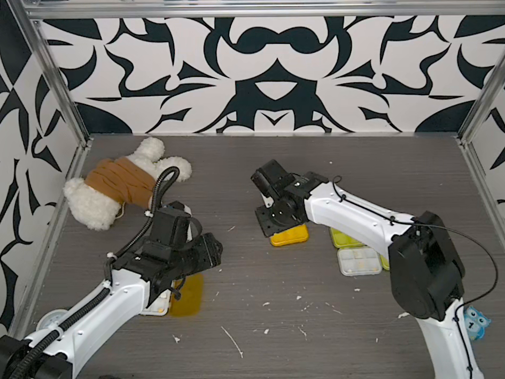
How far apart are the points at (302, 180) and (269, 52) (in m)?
0.482
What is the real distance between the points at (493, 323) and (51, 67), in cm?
122.2
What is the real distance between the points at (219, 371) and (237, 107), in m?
0.705
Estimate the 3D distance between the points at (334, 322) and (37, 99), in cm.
91.0
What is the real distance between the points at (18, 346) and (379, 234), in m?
0.465
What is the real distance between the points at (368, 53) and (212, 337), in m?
0.803
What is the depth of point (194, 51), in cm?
105.8
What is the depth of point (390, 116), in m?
1.238
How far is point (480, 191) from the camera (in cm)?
116.0
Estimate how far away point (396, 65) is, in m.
1.103
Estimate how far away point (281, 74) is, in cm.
111.5
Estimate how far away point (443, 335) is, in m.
0.590
